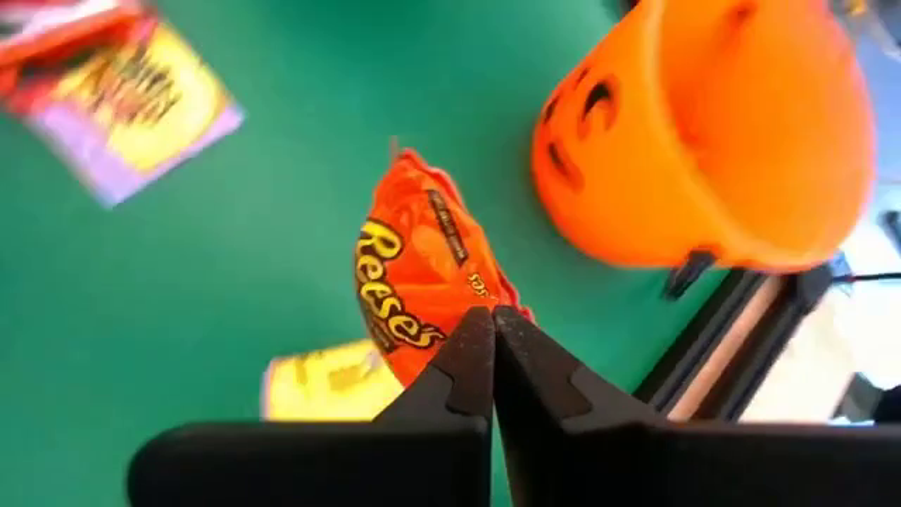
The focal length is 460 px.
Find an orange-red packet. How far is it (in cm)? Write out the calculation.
Pixel: (427, 269)
Opposite edges: (360, 298), (479, 227)
Span in pixels = sqrt((479 - 360)**2 + (298 - 227)**2) = 139 px
Real span ~ 3.9 cm
Depth = focal length * real span / span in pixels = 460 * 3.9 / 139 = 12.9 cm
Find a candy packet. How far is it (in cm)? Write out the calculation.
Pixel: (133, 110)
Opposite edges: (55, 150), (199, 59)
Span in pixels = sqrt((199 - 55)**2 + (150 - 59)**2) = 170 px
Real span ~ 8.7 cm
Depth = focal length * real span / span in pixels = 460 * 8.7 / 170 = 23.5 cm
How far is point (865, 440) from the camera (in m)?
0.03
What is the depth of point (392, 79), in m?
0.31
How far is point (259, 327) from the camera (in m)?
0.26
